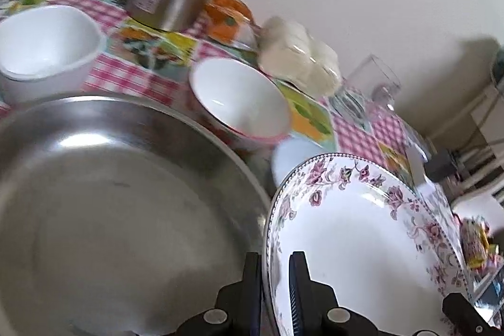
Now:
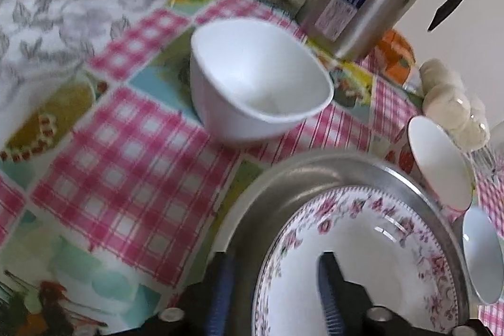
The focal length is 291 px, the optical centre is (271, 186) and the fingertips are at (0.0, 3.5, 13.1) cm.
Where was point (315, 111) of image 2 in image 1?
[79, 65]
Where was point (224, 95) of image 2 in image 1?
[5, 72]
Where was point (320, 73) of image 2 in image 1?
[96, 34]
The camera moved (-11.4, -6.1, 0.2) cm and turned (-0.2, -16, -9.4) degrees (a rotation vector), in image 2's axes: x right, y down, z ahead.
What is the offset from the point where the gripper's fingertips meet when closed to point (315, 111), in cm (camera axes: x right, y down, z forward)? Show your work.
Match in image 1: (79, 65)
Lens distortion: too large to triangulate
Depth ≈ 20.4 cm
Right of the camera = (x - centre x) × depth / focal length = (315 - 271) × 20.4 / 291 = 3.1 cm
Down from the camera = (y - centre y) × depth / focal length = (111 - 186) × 20.4 / 291 = -5.3 cm
From the fingertips = (right, down, depth) - fingertips = (3.1, -5.3, 20.4) - (0.0, 3.5, 13.1) = (3.1, -8.8, 7.3) cm
Would closing now pinch that exact spot? no
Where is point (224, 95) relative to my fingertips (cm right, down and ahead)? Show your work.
Match in image 1: (5, 72)
Lens distortion: too large to triangulate
Depth ≈ 17.5 cm
Right of the camera ≈ -3.0 cm
Down from the camera ≈ -5.7 cm
From the fingertips = (right, down, depth) - fingertips = (-3.0, -5.7, 17.5) - (0.0, 3.5, 13.1) = (-3.0, -9.2, 4.4) cm
Would closing now pinch that exact spot? no
